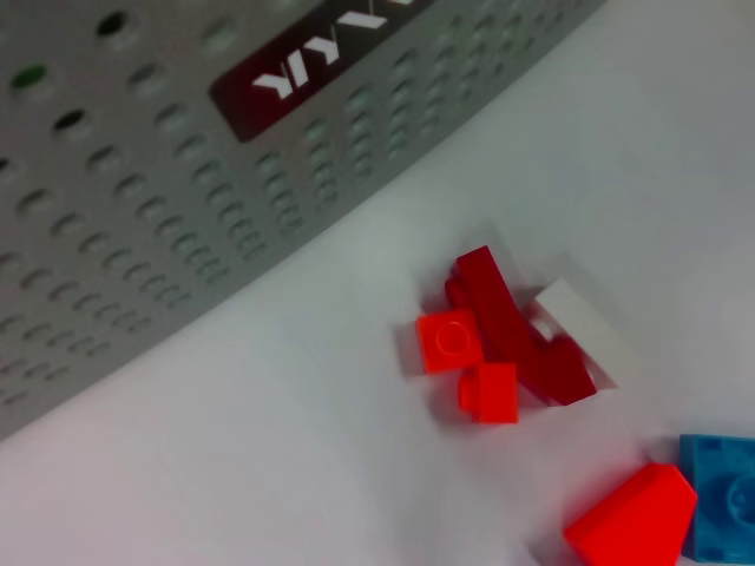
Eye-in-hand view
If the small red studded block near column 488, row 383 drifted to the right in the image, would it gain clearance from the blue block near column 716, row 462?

No.

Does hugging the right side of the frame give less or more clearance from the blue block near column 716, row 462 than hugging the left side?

Less.

